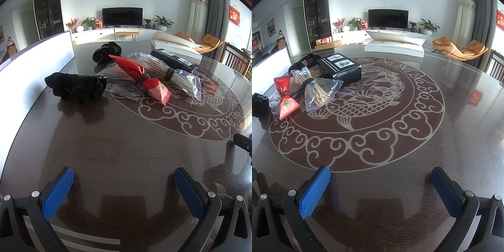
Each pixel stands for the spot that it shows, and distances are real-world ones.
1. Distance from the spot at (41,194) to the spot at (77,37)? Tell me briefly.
Looks like 312.4 cm.
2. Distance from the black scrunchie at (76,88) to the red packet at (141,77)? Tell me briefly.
Looks like 10.2 cm.
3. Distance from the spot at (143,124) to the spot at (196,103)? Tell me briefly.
Looks like 11.7 cm.
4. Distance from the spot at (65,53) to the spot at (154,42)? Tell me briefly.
Looks like 35.0 cm.
